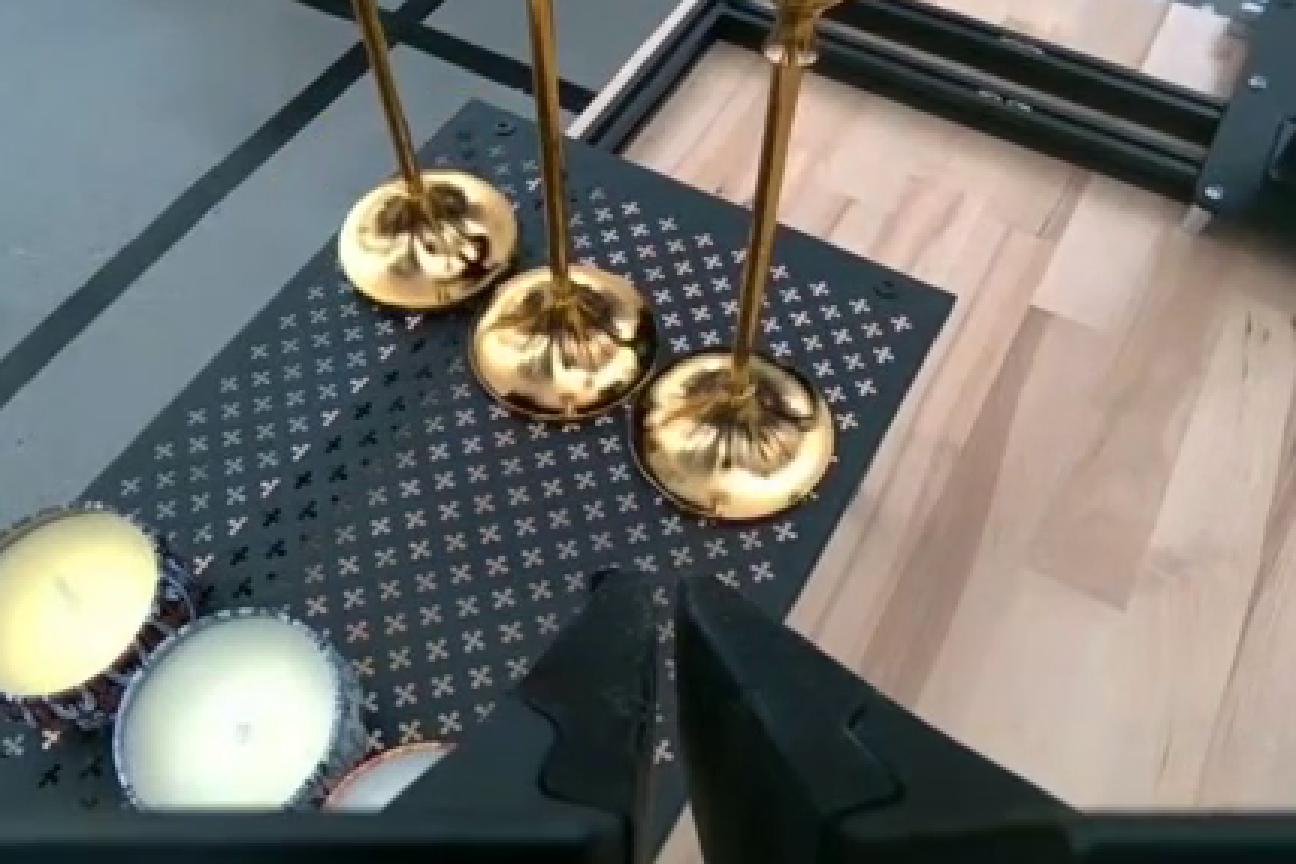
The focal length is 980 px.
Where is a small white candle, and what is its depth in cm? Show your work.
Position in the image: (240, 711)
Opposite edges: (122, 711), (351, 711)
Size in pixels = 351 − 122 = 229 px
Real size ≈ 6.1 cm
Distance = focal length × real size ÷ size in pixels = 980 × 6.1 ÷ 229 = 26.1 cm
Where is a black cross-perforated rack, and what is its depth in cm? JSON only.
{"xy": [361, 499], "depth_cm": 32.1}
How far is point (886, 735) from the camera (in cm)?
6.7
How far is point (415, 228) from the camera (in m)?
0.36
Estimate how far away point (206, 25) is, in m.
2.00
